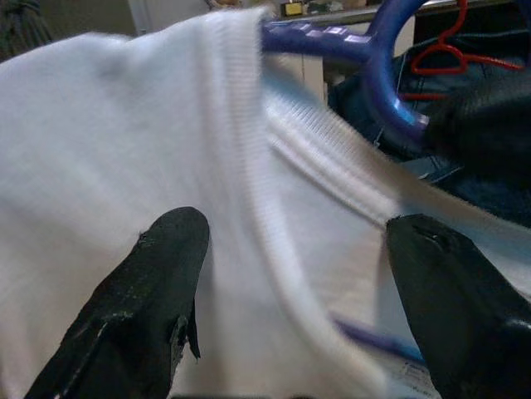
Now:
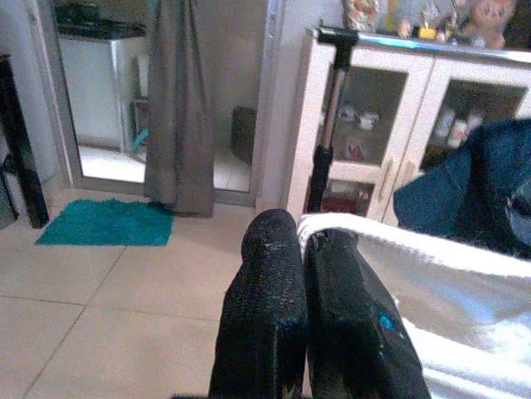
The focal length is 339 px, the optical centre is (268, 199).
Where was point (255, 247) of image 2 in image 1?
on the gripper
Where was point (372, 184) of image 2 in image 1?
hidden
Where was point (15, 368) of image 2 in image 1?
out of view
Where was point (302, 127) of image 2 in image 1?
hidden
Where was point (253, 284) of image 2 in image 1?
on the gripper
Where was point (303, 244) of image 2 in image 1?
moved
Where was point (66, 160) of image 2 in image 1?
out of view
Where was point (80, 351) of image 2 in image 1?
out of view
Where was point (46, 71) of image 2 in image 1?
out of view
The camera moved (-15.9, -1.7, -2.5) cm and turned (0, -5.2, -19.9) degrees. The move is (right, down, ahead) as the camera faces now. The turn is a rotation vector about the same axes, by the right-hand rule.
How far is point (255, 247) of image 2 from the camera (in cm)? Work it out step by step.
Same point in image 1: it moves with the camera, so can't triangulate
Estimated depth ≈ 7.2 cm
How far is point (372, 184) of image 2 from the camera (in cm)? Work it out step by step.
Same point in image 1: hidden, so can't triangulate
Estimated depth ≈ 114.8 cm
